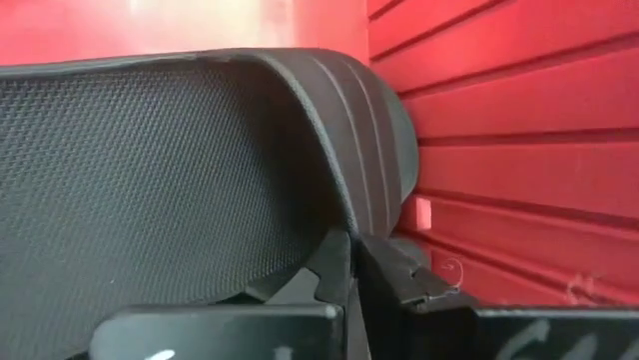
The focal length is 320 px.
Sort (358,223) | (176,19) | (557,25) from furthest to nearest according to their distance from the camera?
(176,19) > (557,25) > (358,223)

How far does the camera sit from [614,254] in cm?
12.0

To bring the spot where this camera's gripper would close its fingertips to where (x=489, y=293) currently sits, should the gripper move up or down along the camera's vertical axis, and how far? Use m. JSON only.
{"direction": "down", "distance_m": 0.040}

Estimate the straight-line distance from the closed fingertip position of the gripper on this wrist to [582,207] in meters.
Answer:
0.095

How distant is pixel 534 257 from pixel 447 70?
10.5 cm

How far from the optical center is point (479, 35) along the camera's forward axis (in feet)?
0.523

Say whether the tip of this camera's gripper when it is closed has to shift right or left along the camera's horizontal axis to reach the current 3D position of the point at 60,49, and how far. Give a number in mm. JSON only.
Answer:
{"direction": "left", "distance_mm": 155}

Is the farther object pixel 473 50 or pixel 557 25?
pixel 473 50

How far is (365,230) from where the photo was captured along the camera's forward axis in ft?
0.340

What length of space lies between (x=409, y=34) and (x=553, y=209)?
0.131m

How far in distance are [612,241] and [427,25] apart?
0.141 metres

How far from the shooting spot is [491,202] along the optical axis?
0.164 m

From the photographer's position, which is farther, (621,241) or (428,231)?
(428,231)

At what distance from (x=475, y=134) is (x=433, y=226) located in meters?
0.064

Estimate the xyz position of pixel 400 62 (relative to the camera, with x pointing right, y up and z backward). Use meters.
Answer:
(0.053, 0.079, -0.214)

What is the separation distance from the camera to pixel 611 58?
0.374ft

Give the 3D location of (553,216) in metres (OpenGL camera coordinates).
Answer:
(0.099, -0.015, -0.137)

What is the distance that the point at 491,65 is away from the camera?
15.5 centimetres

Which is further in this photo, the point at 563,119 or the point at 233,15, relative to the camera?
the point at 233,15

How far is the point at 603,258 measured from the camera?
0.403 ft

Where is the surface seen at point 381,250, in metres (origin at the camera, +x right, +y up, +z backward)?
(0.016, -0.018, -0.084)

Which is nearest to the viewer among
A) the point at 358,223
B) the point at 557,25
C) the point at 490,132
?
the point at 358,223

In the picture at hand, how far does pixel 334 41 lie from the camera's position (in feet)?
0.788

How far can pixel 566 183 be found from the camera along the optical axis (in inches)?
5.17

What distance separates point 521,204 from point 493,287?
48 millimetres

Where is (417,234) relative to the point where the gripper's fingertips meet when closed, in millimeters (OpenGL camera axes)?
(54, -17, -107)

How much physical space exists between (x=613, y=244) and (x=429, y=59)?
0.127m
